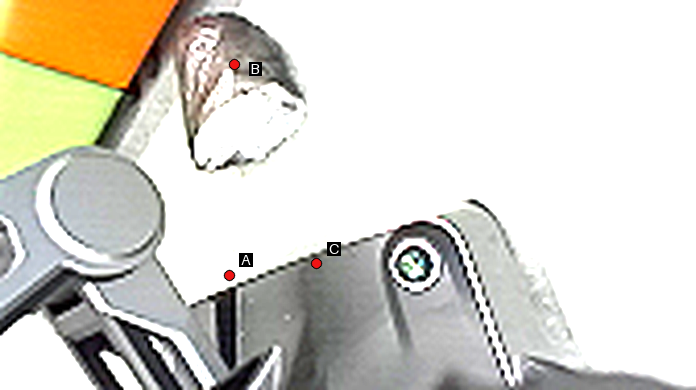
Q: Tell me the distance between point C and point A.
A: around 56.4 cm
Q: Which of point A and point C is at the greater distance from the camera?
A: point A
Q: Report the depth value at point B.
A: around 79.3 cm
